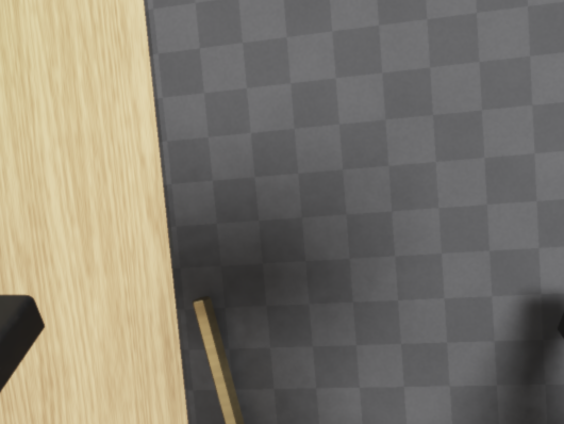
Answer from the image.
### what is distance of the spot at x=168, y=165 to the camera
a: 0.362 m
b: 0.165 m
c: 0.112 m
d: 0.245 m
c

### which is deeper the spot at x=111, y=231 or the spot at x=447, y=179
a: the spot at x=111, y=231
b: the spot at x=447, y=179
a

### Find the real distance, not the image one, between the spot at x=447, y=179 and the hex key at x=221, y=377.
a: 0.229 m
b: 0.130 m
c: 0.074 m
c

### farther from camera: the spot at x=119, y=70 or the hex key at x=221, y=377?
a: the spot at x=119, y=70
b: the hex key at x=221, y=377
a

### The spot at x=109, y=294 — depth?
a: 0.527 m
b: 1.098 m
b

### How far does the spot at x=400, y=60 lie from the point of view of this shot?
a: 0.045 m
b: 0.100 m
c: 0.482 m
d: 0.219 m
b

### Please tell me the depth of the spot at x=202, y=337 as seen from the camera.
a: 0.036 m
b: 0.110 m
c: 0.063 m
d: 0.021 m
b

